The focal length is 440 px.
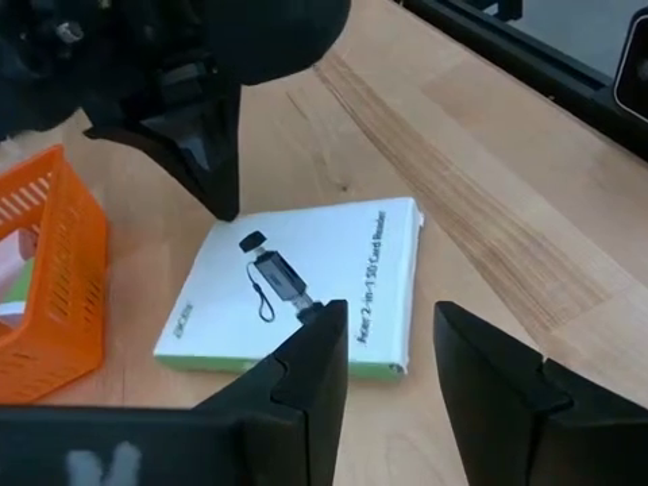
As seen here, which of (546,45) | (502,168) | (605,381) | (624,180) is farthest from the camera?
(546,45)

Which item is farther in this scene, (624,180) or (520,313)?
(624,180)

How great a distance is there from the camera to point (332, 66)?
343 millimetres

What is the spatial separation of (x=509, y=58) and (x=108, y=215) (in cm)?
29.7

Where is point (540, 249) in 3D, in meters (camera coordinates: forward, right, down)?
(0.188, 0.095, 0.003)

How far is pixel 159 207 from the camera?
30.5cm

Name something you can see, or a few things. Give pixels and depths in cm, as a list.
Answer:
- orange bin (39, 270): 20.6 cm

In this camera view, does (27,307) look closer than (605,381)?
No

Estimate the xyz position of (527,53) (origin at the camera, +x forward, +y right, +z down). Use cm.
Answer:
(27.3, 12.9, -12.1)

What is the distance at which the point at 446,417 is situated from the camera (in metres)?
0.160

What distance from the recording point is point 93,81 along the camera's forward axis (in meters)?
0.191

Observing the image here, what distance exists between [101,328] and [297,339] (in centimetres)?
20.4

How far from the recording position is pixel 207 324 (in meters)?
0.205

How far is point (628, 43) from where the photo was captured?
0.173 meters

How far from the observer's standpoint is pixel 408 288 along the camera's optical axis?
185mm

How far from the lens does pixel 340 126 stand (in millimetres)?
291

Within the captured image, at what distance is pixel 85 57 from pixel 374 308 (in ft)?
0.468

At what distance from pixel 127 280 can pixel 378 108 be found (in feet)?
0.633
